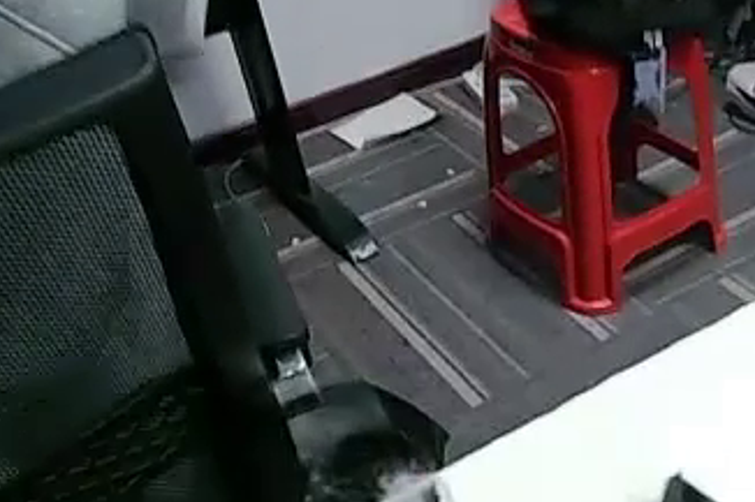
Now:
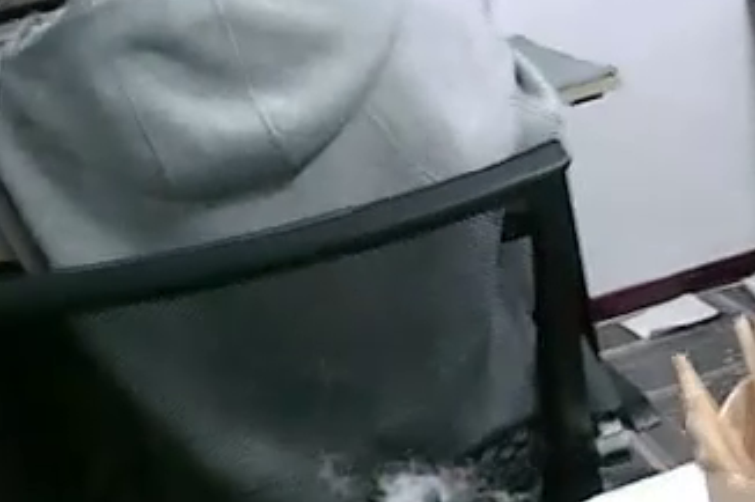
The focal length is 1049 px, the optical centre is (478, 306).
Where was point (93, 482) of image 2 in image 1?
out of view
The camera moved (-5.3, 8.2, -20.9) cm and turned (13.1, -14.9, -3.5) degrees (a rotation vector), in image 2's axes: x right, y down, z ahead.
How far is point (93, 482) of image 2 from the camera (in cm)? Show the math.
In image 1: out of view, so can't triangulate
Estimated depth ~ 77.5 cm
